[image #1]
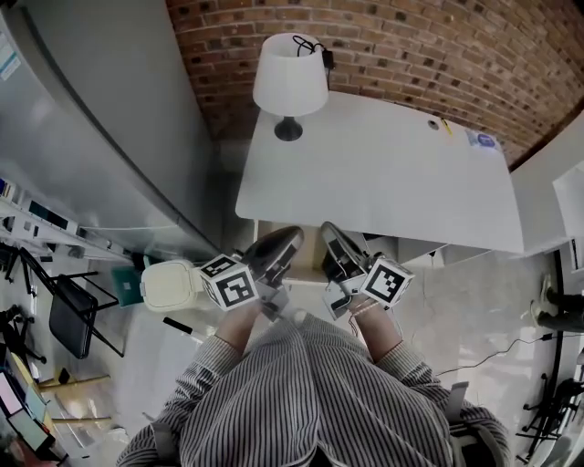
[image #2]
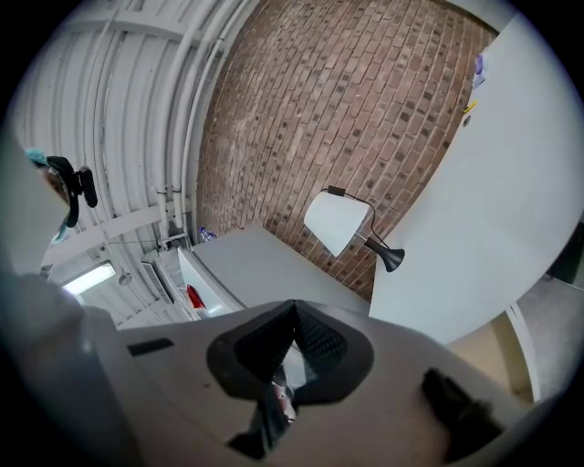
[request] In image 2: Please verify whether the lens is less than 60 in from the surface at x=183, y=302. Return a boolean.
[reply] True
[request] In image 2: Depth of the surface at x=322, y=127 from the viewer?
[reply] Approx. 25.2 in.
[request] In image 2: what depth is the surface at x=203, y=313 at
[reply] Approx. 30.0 in.
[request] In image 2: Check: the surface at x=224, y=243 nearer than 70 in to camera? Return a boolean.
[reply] True
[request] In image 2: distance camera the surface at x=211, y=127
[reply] Approx. 39.9 in.
